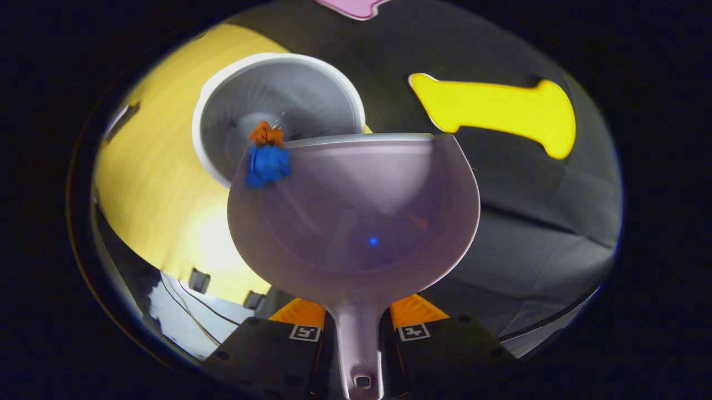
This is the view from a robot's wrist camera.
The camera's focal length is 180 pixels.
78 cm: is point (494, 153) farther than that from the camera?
nope
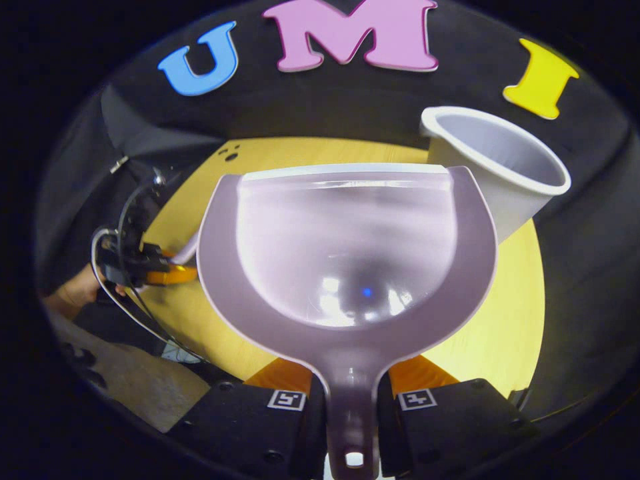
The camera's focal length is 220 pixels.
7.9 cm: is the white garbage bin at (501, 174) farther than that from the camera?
yep
